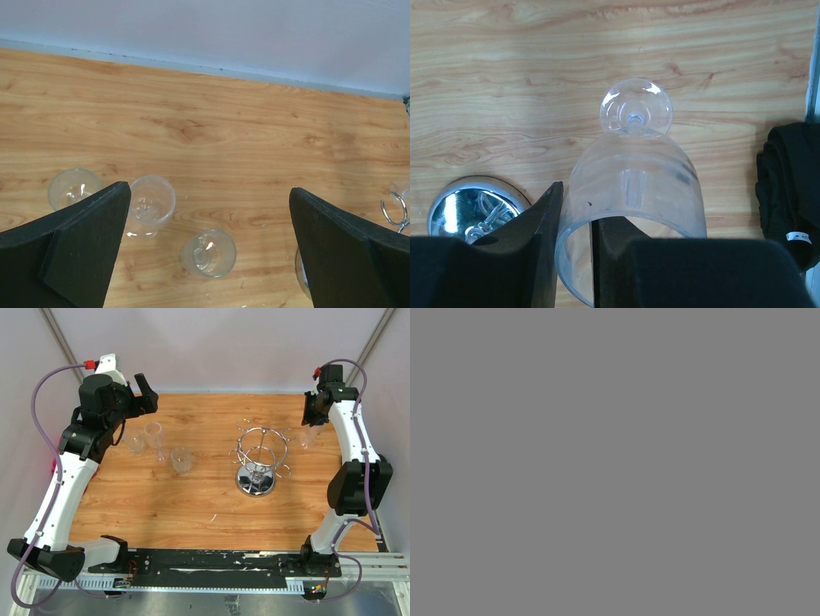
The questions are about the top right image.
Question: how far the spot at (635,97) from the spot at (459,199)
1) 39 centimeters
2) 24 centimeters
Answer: 2) 24 centimeters

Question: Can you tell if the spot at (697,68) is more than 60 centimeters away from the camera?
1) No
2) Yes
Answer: 1) No

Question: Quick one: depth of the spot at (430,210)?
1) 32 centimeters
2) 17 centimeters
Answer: 1) 32 centimeters

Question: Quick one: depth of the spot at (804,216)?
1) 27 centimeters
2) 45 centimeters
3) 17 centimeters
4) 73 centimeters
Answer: 1) 27 centimeters

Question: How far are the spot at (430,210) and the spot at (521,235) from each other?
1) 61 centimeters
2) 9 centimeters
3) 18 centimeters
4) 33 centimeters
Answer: 4) 33 centimeters

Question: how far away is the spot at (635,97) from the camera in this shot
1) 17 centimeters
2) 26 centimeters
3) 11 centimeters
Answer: 2) 26 centimeters

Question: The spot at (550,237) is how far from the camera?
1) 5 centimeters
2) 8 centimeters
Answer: 2) 8 centimeters

